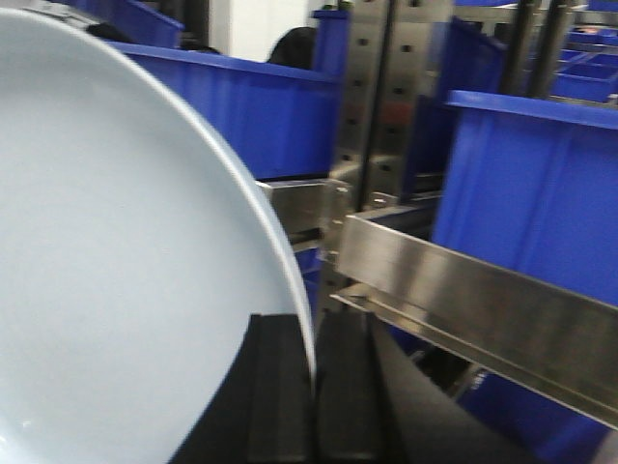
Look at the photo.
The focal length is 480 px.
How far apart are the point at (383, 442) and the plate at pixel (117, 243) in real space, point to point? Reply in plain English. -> Around 10.7 cm.
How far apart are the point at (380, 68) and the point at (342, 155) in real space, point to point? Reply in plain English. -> Around 12.2 cm.
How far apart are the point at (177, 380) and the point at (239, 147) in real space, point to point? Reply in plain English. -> Around 55.1 cm.
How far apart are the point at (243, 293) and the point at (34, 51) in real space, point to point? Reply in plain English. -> Around 9.4 cm.
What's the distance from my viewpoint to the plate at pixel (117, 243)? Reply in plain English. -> I'd estimate 15.1 cm.
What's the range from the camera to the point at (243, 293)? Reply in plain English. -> 13.8 cm from the camera.
